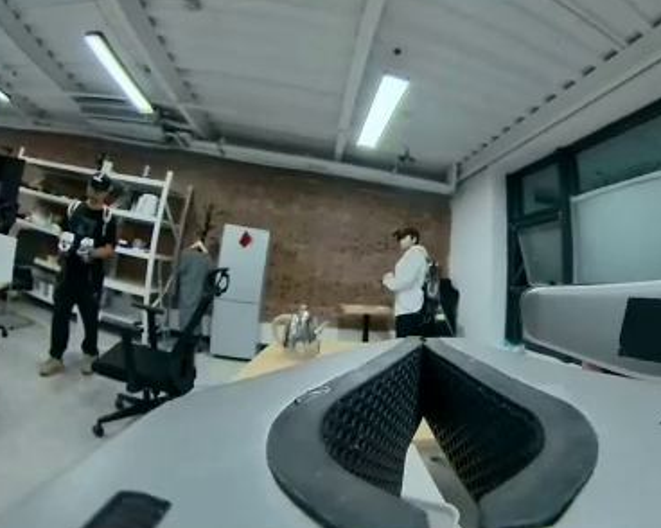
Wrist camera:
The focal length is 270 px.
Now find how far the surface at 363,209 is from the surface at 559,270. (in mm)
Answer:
2624 millimeters
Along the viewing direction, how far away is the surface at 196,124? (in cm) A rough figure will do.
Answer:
314 centimeters
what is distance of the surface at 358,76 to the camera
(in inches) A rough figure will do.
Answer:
73 inches
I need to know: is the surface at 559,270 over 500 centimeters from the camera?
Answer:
no
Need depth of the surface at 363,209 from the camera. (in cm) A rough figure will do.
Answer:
378 centimeters
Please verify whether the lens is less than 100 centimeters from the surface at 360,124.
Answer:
no
